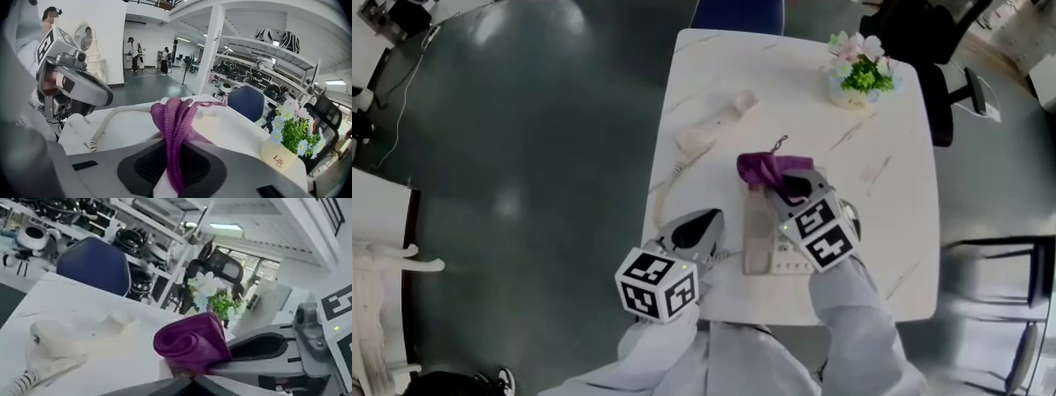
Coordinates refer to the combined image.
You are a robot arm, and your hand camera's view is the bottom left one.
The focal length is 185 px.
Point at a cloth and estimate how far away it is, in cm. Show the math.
Position in the image: (192, 343)
Edge pixels: (164, 357), (223, 333)
Apparent size = √((223 − 164)² + (357 − 333)²) = 64 px
Real size ≈ 7.1 cm
Distance from the camera = focal length × real size ÷ apparent size = 185 × 7.1 ÷ 64 = 20.5 cm
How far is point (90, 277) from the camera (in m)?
1.00
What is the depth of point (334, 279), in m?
3.28
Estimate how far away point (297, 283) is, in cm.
391.5
